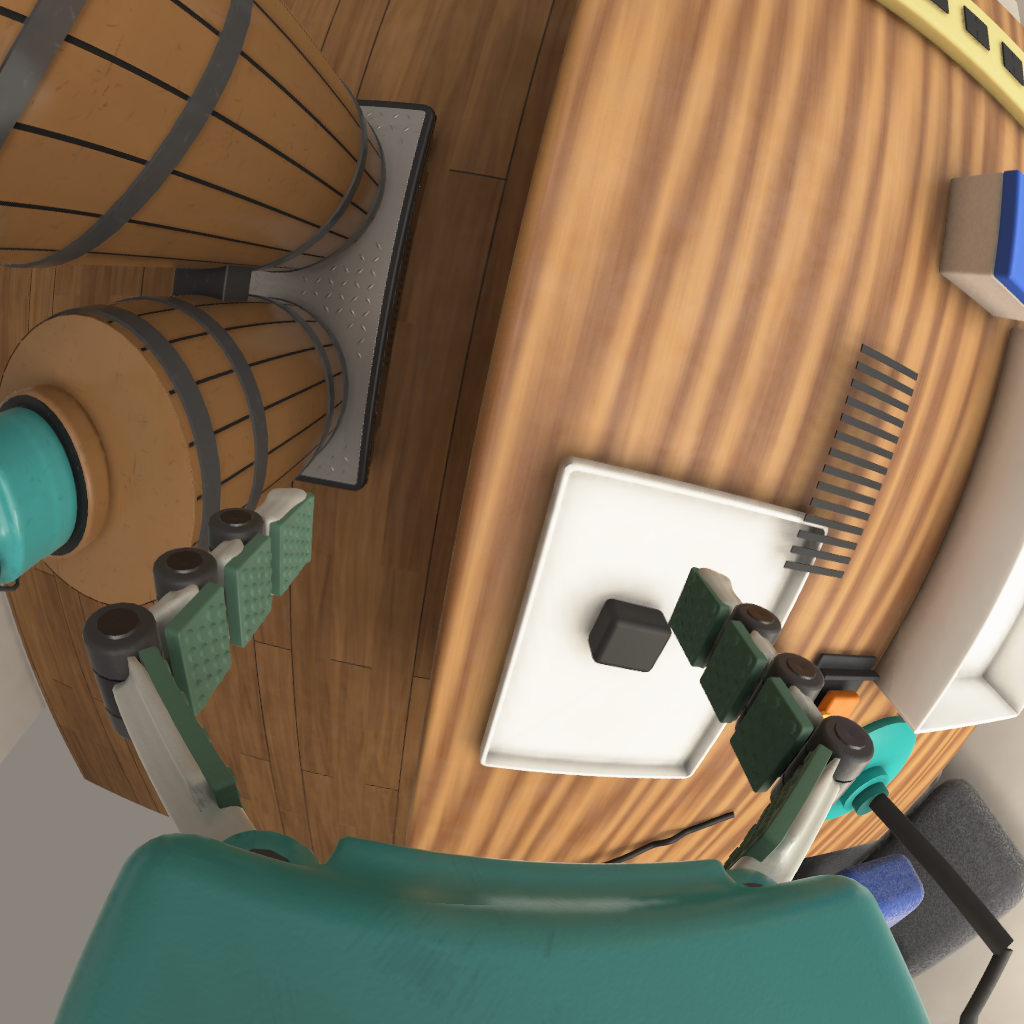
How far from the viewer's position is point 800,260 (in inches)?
14.98

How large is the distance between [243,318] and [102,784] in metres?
2.866

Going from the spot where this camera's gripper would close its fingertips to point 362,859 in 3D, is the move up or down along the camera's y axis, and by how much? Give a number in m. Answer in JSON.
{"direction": "down", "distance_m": 0.018}

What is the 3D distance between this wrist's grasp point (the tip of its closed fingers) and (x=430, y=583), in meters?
1.211

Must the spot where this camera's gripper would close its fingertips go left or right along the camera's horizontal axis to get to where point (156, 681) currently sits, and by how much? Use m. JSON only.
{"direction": "left", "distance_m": 0.052}

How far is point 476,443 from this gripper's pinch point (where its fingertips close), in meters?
0.315

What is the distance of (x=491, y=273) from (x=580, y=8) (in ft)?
2.470

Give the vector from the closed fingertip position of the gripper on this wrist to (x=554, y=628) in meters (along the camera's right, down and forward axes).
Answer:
(0.048, 0.108, 0.370)

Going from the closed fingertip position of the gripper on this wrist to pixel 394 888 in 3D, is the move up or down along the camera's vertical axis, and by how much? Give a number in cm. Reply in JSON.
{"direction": "down", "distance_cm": 1.8}

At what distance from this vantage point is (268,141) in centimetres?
35.9

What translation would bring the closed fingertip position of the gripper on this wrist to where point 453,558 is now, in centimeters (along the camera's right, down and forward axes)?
(-5.6, 3.1, 35.1)

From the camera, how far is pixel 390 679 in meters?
1.459

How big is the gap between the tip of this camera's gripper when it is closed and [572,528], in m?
0.331

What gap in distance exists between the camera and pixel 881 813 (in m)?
0.578

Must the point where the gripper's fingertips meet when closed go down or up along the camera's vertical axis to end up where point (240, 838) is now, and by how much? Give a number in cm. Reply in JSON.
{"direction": "down", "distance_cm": 2.2}

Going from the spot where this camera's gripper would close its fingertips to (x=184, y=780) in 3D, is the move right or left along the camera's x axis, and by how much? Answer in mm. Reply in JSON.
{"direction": "left", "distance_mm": 41}

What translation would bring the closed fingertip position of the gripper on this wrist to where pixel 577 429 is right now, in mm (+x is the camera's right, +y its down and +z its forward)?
(62, -90, 294)

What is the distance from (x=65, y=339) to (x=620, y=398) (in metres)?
0.582

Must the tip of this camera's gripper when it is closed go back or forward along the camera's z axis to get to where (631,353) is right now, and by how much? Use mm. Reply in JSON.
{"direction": "forward", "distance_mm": 268}

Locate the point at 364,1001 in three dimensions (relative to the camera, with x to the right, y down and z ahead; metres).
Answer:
(-0.011, 0.036, 0.023)
